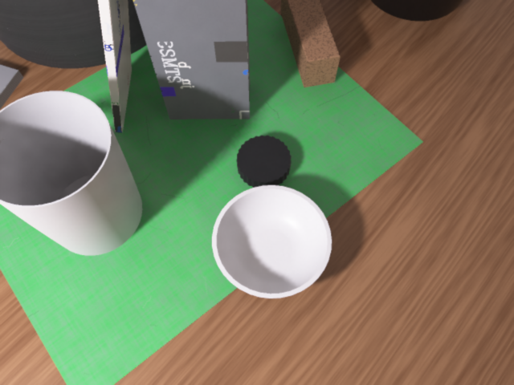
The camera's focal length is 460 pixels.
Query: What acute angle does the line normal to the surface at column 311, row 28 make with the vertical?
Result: 0 degrees.
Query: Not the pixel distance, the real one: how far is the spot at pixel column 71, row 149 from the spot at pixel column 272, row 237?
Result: 6.5 inches.
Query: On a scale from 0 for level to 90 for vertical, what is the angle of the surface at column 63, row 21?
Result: 85 degrees.
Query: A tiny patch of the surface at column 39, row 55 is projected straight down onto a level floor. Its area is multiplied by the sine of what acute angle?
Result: 7 degrees.
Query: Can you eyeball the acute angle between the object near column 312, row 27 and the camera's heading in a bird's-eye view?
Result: 11 degrees.
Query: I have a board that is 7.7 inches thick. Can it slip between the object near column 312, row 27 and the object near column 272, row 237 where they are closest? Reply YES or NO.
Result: NO.
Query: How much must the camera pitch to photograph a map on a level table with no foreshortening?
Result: 26 degrees.
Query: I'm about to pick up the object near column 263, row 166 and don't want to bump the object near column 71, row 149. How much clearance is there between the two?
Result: 3.2 inches.
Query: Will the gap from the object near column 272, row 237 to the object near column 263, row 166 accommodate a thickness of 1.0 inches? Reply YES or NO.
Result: NO.
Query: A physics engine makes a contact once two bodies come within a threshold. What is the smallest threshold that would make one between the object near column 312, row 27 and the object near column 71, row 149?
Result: 6.7 inches.
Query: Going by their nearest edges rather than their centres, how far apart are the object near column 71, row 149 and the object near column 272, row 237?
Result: 2.4 inches.
